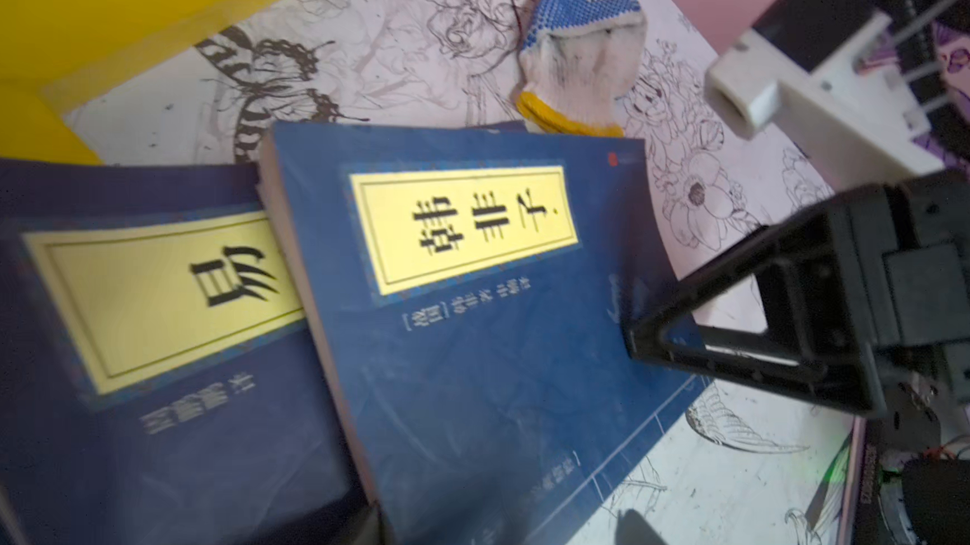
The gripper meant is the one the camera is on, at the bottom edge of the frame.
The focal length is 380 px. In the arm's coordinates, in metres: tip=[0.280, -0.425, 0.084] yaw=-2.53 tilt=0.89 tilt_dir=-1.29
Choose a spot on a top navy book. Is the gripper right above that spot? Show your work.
Top navy book: pixel (475, 366)
Spot straight below the gripper: (475, 525)
Offset right in the image ≈ -0.001 m
Offset up in the image ≈ 0.042 m
Image right, in the arm's axes = (cos(yaw), sin(yaw)) = (cos(-2.53), sin(-2.53)) = (-0.819, -0.574)
Image up, in the arm's axes = (-sin(yaw), cos(yaw)) = (0.574, -0.819)
Move = offset right * image right + offset up * image up = -0.001 * (-0.819, -0.574) + 0.042 * (0.574, -0.819) = (0.025, -0.034) m
Target = tip + move = (0.280, -0.425) + (0.025, -0.034) = (0.305, -0.459) m
Length of the move = sqrt(0.025^2 + (-0.034)^2) = 0.042 m
Lined up (within 0.02 m)? 0.042 >= 0.02, so no
